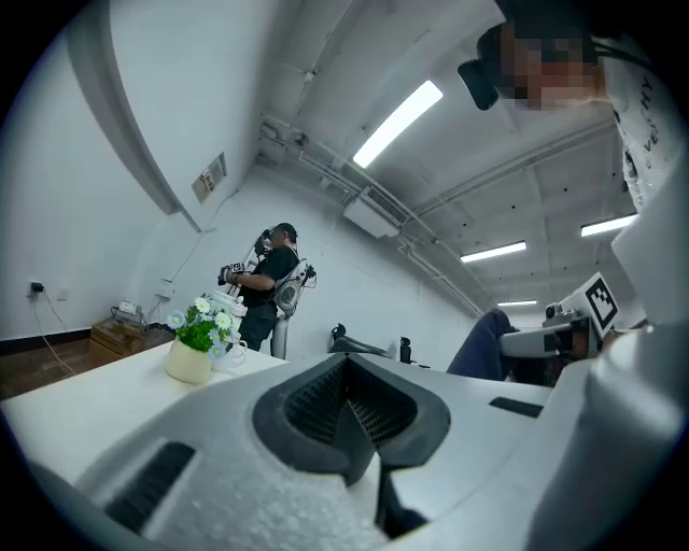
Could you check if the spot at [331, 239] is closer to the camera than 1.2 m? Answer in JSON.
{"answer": false}

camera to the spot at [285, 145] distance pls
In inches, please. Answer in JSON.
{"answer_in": 82.3}

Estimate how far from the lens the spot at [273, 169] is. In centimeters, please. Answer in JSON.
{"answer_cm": 260.4}

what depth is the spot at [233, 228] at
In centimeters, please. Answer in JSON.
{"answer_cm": 217.8}

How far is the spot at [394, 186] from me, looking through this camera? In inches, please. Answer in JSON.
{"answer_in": 107.7}

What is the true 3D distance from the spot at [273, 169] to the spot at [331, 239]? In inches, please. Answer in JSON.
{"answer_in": 68.5}

